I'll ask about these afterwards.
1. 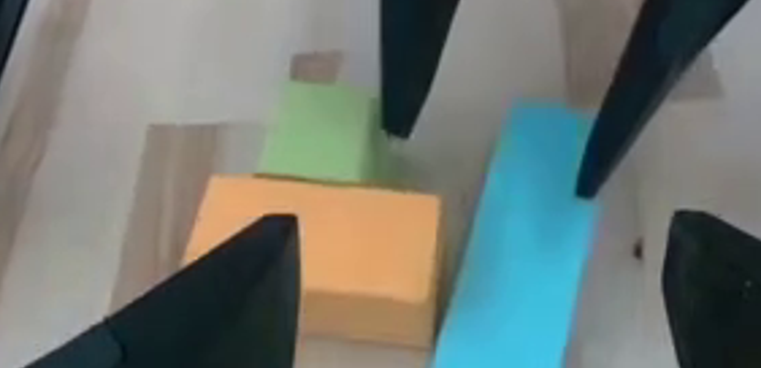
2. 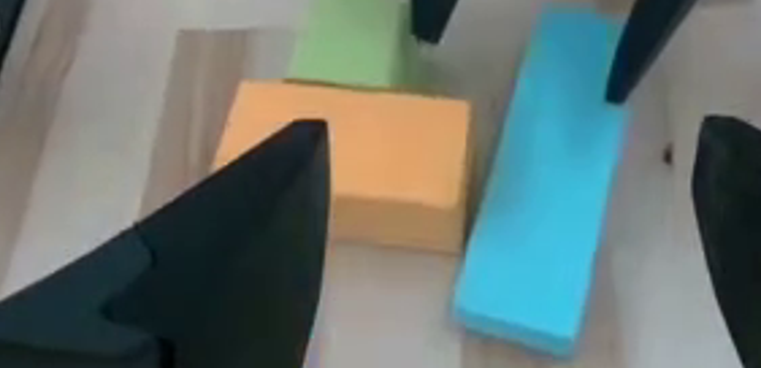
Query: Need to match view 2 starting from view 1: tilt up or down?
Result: down
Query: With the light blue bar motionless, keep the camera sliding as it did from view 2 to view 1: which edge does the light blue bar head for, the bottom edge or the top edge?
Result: the bottom edge
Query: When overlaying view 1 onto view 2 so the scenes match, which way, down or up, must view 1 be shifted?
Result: up
